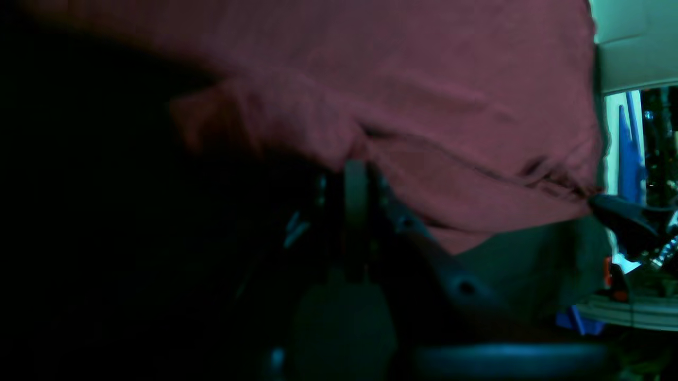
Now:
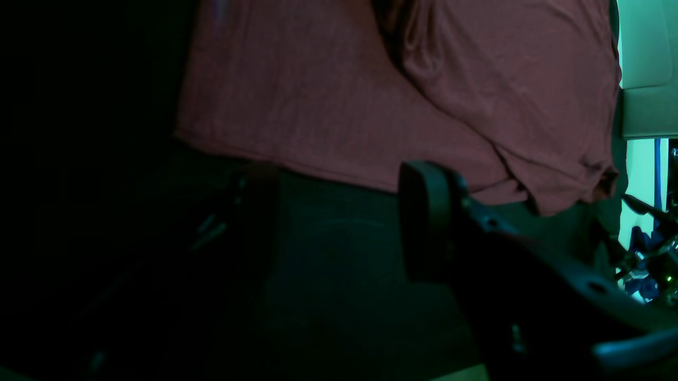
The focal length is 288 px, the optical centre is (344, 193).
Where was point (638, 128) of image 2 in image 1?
[617, 82]
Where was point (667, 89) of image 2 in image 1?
[643, 38]
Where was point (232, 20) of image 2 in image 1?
out of view
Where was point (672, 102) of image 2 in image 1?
[650, 51]
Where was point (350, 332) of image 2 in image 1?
[324, 314]
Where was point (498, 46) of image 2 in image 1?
out of view
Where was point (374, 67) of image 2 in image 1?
out of view
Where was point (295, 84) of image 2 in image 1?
out of view
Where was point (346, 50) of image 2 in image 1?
out of view
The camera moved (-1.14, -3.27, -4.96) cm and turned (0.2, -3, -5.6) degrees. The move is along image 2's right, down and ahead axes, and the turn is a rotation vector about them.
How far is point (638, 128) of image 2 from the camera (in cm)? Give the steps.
Same point in image 1: (617, 82)
Lens distortion: small
Corrected for the turn = (617, 82) rotated by (-0.2, 3, 5.6) degrees = (657, 106)
Disparity in y = 106 - 128 = -22 px
Pixels from centre = 106 - 193 = -87 px
Depth = (focal length · move down - pixels from centre · move ahead) / disparity = (288 · (-3.27) - (-87) · (-4.96)) / (-22) = (-941.76 - 431.52) / (-22) = -1373.28 / (-22) = 62.4 cm
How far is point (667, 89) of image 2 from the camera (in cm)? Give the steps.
Same point in image 1: (643, 38)
Lens distortion: too large to triangulate
Depth ≈ 59.2 cm
